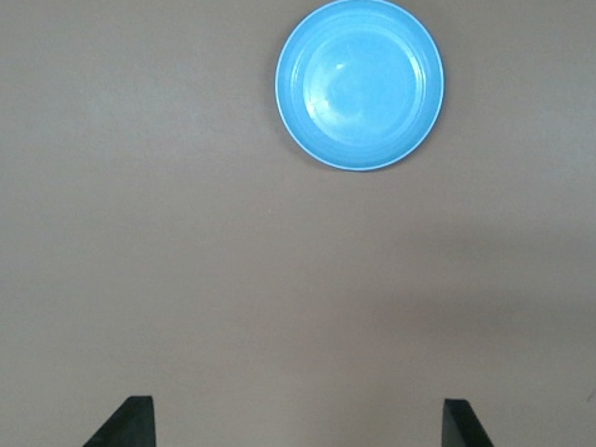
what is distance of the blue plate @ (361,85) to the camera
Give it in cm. 60.1cm.
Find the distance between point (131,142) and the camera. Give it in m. 0.635m.
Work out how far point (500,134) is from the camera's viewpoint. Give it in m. 0.600m.
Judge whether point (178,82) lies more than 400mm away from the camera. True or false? True.
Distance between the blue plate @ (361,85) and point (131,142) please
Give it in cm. 29.7cm.
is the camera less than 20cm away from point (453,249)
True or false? False.
